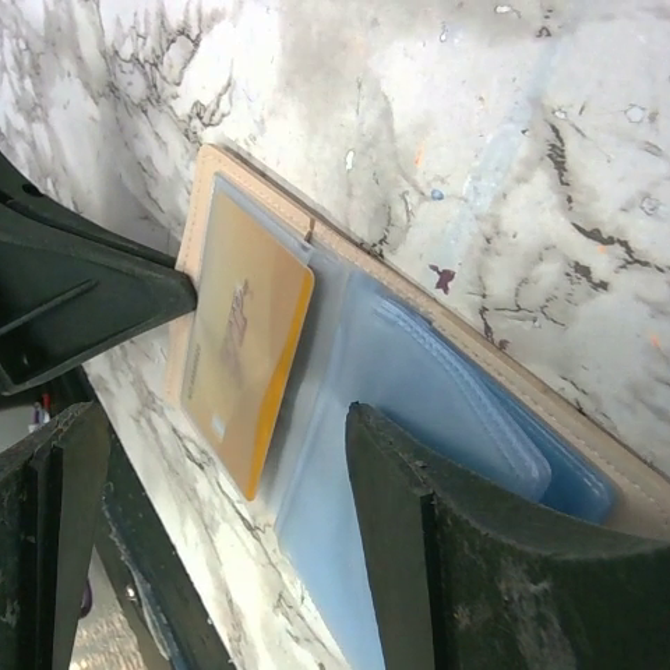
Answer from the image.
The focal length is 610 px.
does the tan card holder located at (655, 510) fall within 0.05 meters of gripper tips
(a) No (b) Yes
(a) No
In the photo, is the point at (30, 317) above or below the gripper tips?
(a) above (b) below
(a) above
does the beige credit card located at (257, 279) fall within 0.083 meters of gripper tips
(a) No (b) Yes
(b) Yes
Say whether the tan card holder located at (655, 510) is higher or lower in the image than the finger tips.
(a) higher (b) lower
(b) lower
